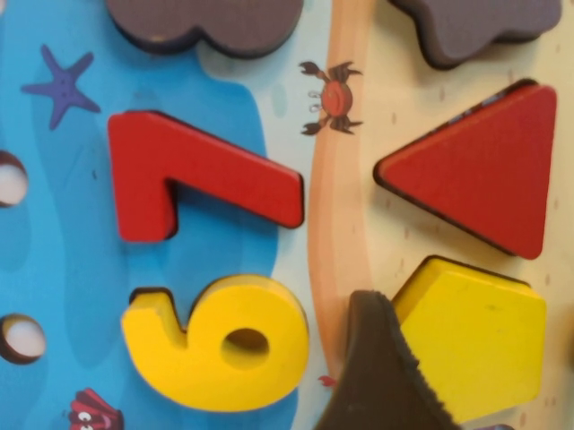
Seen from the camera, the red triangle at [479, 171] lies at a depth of 10.8 cm.
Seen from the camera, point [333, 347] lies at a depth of 12.1 cm.
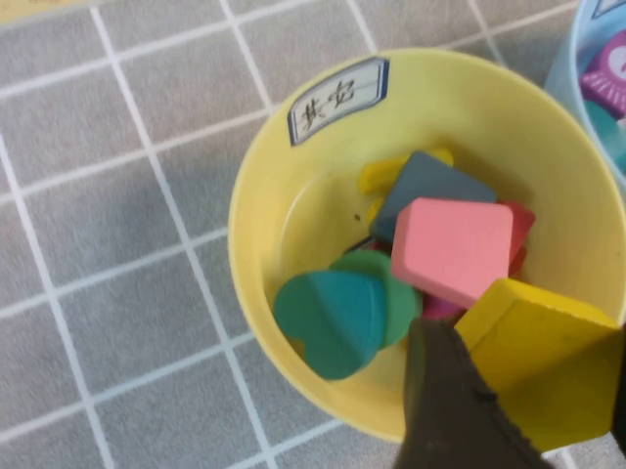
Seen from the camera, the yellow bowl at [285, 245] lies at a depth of 22.9 cm.
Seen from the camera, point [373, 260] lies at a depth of 20.3 cm.
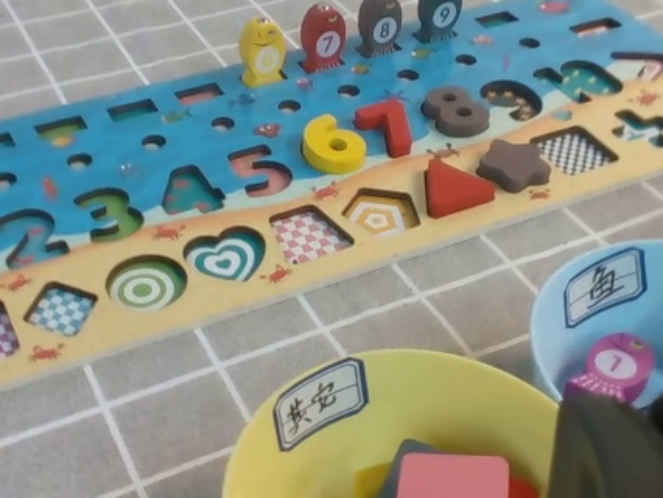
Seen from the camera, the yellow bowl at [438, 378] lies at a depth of 32.9 cm.
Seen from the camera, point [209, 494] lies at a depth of 34.2 cm.
